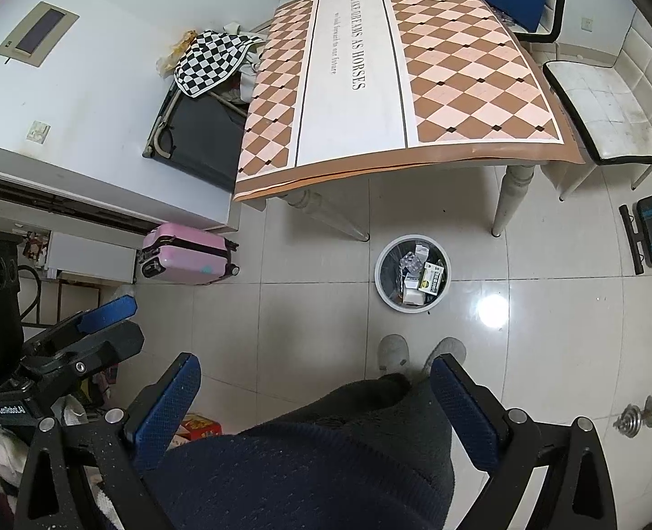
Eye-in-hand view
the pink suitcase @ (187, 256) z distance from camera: 48.6 inches.
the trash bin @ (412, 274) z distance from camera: 36.0 inches.
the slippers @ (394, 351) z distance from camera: 39.7 inches.
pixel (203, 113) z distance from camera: 44.2 inches.
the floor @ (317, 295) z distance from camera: 50.4 inches.
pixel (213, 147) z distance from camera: 48.6 inches.
